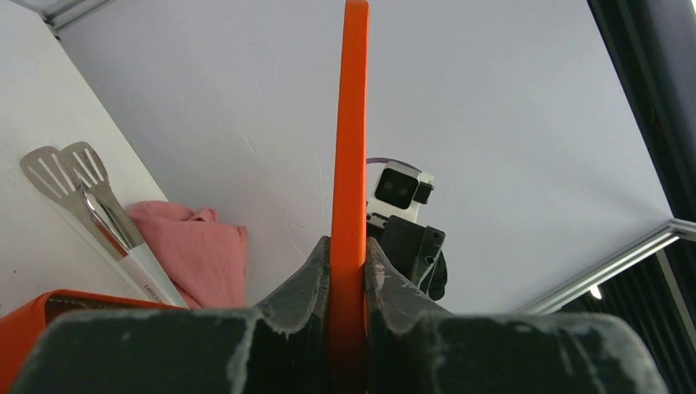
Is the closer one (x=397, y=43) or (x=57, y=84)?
(x=57, y=84)

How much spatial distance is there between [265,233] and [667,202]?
94.0cm

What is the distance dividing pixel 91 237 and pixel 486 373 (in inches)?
19.74

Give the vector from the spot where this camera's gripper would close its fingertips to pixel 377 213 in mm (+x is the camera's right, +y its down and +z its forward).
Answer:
(29, -1, 248)

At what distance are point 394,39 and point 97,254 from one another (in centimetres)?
61.9

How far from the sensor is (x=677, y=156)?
3.936 feet

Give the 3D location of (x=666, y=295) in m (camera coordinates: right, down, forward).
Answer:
(2.232, 0.690, 2.500)

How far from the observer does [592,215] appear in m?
0.821

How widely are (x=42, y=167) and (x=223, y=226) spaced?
29.3 centimetres

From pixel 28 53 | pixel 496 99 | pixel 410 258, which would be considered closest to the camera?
pixel 410 258

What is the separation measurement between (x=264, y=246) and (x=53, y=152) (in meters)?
0.427

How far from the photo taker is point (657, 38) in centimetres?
111.3

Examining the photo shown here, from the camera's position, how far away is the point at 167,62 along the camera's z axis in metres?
0.682

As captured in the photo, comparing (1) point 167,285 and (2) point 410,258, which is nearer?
(2) point 410,258

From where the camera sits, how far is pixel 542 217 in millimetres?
810

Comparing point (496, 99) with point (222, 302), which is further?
point (496, 99)

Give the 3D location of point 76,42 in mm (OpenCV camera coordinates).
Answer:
(-520, -293, 658)

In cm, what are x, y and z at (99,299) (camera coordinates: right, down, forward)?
(-22.1, 8.8, 30.5)

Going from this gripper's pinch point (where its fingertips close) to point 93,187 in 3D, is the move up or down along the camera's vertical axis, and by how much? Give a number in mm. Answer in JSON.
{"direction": "up", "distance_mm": 32}

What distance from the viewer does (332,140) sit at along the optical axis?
2.419 ft

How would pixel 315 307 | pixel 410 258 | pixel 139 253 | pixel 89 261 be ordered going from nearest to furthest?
1. pixel 315 307
2. pixel 410 258
3. pixel 89 261
4. pixel 139 253

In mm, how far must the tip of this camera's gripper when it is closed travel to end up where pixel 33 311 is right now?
257

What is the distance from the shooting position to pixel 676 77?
113.3 centimetres

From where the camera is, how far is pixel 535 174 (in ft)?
2.589

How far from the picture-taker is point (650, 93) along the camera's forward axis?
1.149 m

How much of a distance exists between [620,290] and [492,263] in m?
3.125

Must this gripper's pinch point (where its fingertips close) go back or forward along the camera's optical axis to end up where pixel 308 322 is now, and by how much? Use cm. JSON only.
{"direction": "back", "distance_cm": 8.6}
